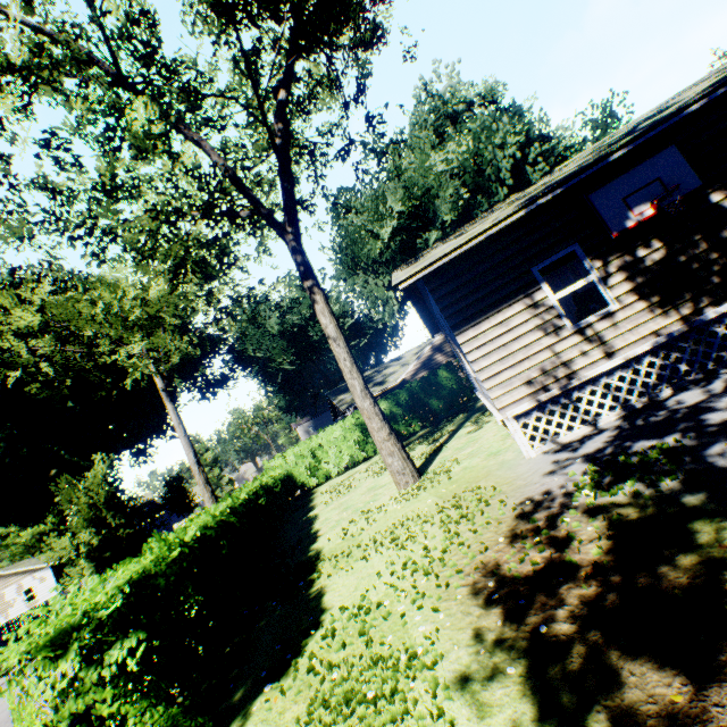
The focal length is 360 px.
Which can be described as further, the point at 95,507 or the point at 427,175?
the point at 427,175

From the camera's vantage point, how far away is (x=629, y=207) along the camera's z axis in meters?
7.12

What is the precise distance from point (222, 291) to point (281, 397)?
36.3 metres

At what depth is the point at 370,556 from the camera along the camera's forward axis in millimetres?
7211

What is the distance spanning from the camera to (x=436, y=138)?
3559 cm

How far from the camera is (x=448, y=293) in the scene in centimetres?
829

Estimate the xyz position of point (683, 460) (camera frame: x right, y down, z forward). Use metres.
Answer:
(4.15, 1.26, 4.72)

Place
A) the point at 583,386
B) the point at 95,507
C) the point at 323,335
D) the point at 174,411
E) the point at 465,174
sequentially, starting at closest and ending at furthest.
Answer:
the point at 583,386
the point at 95,507
the point at 174,411
the point at 465,174
the point at 323,335

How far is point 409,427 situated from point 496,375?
48.1ft

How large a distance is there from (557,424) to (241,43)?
13.0 meters

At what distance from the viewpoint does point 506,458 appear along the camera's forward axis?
28.6 ft

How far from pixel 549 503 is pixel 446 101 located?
128 feet

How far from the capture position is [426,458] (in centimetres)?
1369

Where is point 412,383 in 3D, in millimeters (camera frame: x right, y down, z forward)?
(3050, 1227, 22438)

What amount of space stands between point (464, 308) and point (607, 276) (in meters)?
2.91

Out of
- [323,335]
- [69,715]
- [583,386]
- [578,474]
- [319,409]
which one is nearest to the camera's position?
[69,715]

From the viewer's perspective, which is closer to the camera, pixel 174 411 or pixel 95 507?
pixel 95 507

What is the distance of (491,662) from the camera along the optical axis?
3.27 metres

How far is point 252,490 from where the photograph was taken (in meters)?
12.7

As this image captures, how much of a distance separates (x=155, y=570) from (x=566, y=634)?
4.76m

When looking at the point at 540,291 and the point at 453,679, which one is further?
the point at 540,291

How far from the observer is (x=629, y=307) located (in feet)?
24.3

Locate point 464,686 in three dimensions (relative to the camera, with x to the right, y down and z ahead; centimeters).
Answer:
(88, 283, 318)
